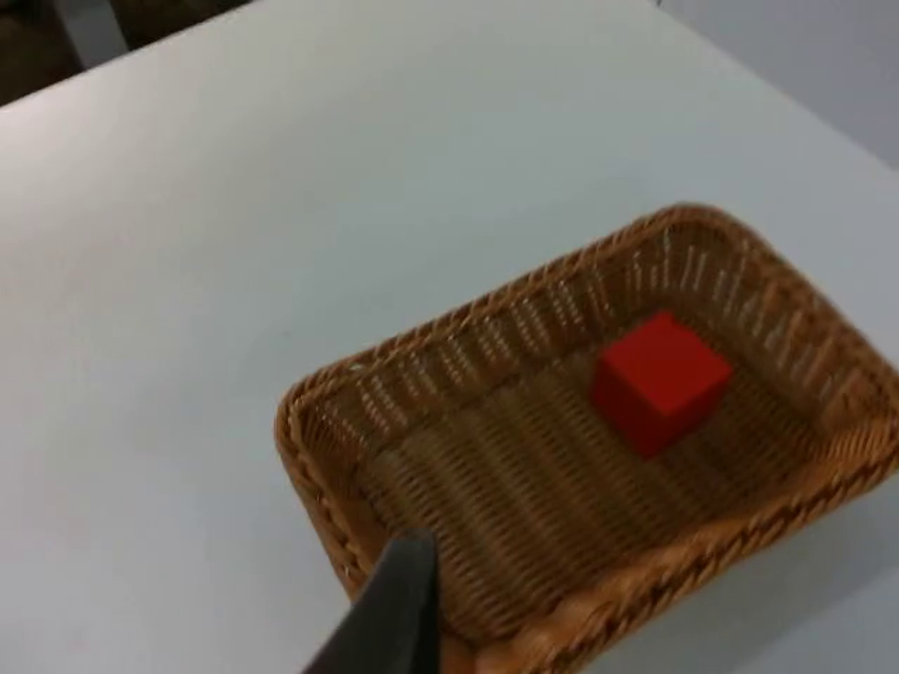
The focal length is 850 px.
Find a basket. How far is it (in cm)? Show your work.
Location: (590, 450)
Edges: (336, 573), (855, 329)
Span in pixels = sqrt((855 - 336)^2 + (573 - 329)^2) = 573 px
Actual span ≈ 28.9 cm
Distance = focal length * actual span / span in pixels = 850 * 28.9 / 573 = 42.9 cm
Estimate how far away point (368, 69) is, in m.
0.662
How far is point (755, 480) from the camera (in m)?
0.453
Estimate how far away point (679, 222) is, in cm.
48.5
